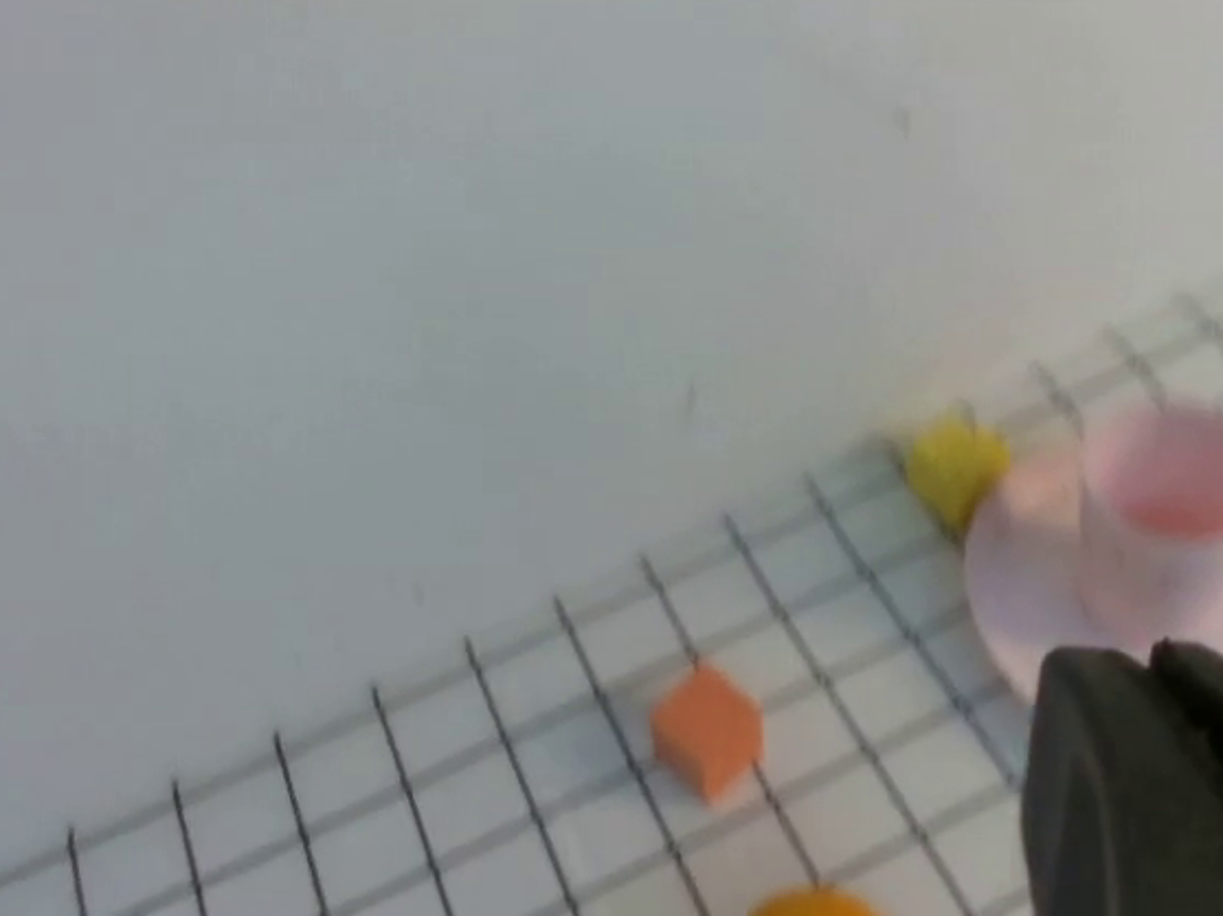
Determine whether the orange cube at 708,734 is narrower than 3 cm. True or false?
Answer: false
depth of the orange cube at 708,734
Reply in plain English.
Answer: Seen from the camera, the orange cube at 708,734 lies at a depth of 57.7 cm.
